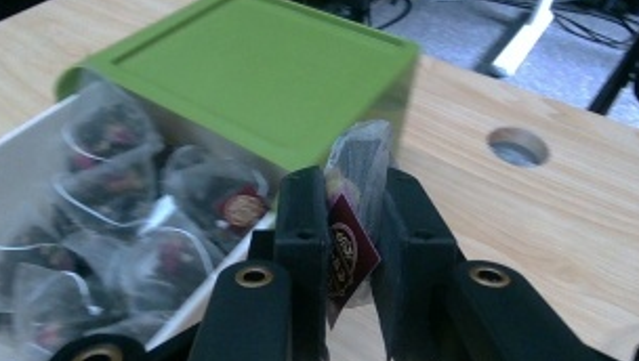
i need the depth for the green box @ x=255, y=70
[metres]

It's about 0.235 m away.

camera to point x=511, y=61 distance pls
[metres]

Looks like 1.518 m.

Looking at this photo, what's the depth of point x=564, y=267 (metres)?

Maybe 0.308 m.

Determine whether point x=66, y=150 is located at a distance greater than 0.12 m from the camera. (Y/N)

Y.

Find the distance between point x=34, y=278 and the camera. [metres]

It's roughly 0.195 m from the lens.

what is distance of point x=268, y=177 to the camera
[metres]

Around 0.197 m.

